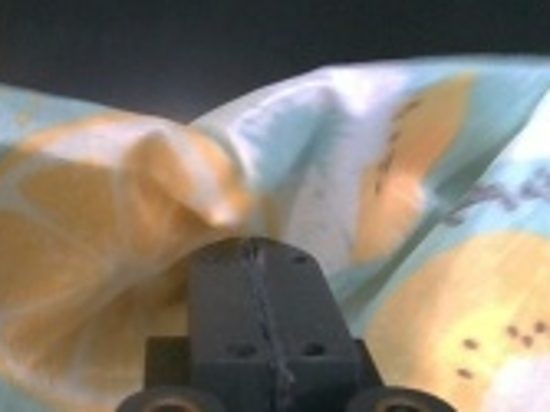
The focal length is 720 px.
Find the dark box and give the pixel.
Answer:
(107,8)

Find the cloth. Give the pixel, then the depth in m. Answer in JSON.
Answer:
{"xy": [172, 189], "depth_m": 0.103}

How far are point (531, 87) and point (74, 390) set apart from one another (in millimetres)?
100

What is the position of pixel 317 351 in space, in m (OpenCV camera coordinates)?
(0.005, 0.016, 0.081)

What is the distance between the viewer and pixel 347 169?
0.451ft

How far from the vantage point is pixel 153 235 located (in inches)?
4.16

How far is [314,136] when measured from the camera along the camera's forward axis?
0.438 feet

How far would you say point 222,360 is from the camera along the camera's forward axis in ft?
0.251

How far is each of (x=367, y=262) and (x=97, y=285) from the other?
0.053 metres

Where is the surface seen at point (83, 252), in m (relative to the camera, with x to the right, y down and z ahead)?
(-0.028, 0.007, 0.103)

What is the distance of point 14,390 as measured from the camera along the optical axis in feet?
0.322

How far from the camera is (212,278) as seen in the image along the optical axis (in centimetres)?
9.5

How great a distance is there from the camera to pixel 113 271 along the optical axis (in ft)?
0.345

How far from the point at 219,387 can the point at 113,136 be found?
1.68 inches

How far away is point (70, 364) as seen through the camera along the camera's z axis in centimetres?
10.4
